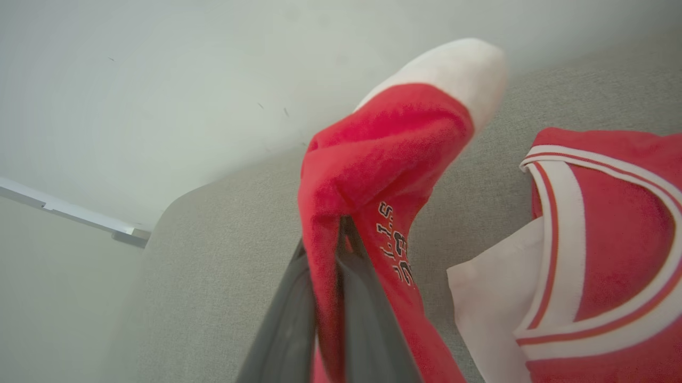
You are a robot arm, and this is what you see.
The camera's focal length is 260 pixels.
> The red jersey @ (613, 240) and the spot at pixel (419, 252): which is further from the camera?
The spot at pixel (419, 252)
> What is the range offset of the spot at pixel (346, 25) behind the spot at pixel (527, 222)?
0.160m
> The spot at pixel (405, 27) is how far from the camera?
0.341m
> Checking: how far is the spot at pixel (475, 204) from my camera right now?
0.219m
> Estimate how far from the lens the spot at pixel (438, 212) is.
0.235m
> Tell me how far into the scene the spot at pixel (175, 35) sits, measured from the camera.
0.384m
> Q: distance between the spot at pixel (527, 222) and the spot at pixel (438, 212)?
0.067m
